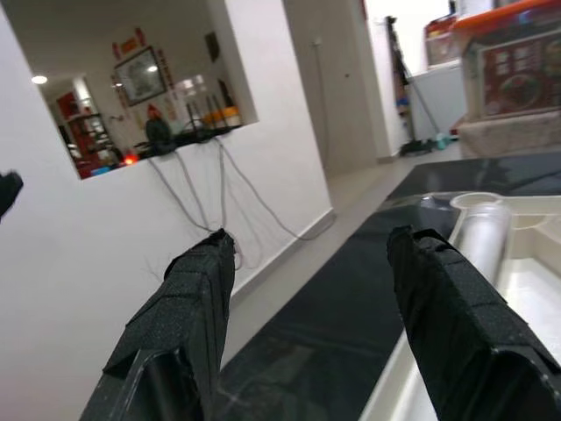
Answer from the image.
Q: Depth to pixel (454, 328), please.
A: 6.8 centimeters
Q: Depth-wise, pixel (418, 262) or pixel (158, 338): which comes first?
A: pixel (158, 338)
Q: Does the camera see pixel (404, 296) from a shorter distance than pixel (543, 124)? (yes/no)
A: yes
